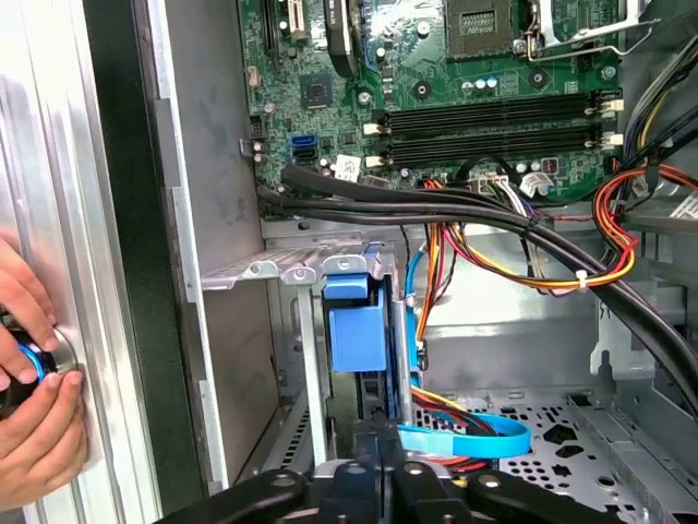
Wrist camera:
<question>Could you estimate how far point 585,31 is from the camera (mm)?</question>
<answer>The depth is 256mm.</answer>
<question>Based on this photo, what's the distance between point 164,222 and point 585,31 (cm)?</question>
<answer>About 26.3cm, straight-line.</answer>
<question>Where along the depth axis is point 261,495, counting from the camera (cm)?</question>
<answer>Approximately 10.0cm.</answer>
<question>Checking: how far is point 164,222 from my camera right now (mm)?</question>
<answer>Roughly 158mm.</answer>
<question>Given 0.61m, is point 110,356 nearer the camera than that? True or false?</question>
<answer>True.</answer>
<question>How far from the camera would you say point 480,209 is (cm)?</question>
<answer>It's 23.5cm away.</answer>
